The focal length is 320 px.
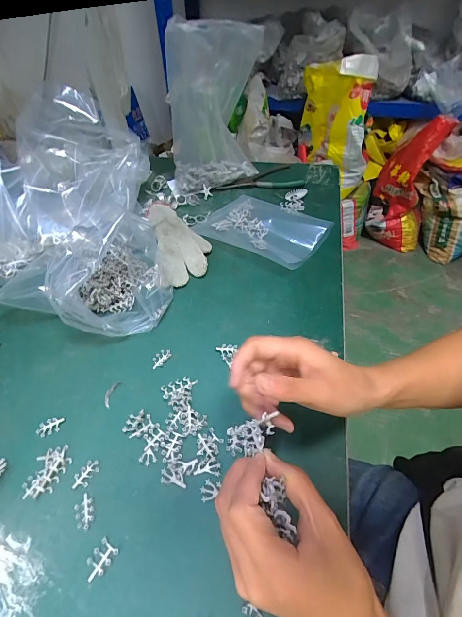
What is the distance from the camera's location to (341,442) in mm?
314

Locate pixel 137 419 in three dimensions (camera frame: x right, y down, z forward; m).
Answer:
(-0.100, 0.118, 0.336)

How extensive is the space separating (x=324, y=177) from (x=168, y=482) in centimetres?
61.1

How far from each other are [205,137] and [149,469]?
1.787ft

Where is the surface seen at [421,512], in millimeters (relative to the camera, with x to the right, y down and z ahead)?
(225, 241, 374)

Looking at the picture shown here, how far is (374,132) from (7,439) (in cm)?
177.1

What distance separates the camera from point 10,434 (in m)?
0.34

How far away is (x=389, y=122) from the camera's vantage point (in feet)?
5.01

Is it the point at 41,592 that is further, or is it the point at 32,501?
the point at 32,501

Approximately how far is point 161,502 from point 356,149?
4.983 ft

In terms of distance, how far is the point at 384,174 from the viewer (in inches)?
60.23

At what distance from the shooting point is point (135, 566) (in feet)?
0.87

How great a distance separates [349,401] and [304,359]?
0.04 meters

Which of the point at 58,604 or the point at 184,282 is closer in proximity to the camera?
the point at 58,604

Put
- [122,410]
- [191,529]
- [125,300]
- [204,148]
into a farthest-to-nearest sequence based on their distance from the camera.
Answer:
[204,148] → [125,300] → [122,410] → [191,529]

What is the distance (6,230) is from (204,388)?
423mm

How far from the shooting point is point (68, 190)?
1.706ft

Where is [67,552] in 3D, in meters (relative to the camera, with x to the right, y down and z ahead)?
(-0.141, 0.210, 0.272)

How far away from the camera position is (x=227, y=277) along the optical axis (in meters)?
0.47

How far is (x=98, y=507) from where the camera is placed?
0.29 metres

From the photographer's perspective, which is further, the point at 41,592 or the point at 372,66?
the point at 372,66

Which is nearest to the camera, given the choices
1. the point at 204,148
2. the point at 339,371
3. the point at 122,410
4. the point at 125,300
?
the point at 339,371

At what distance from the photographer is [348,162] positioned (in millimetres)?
1404
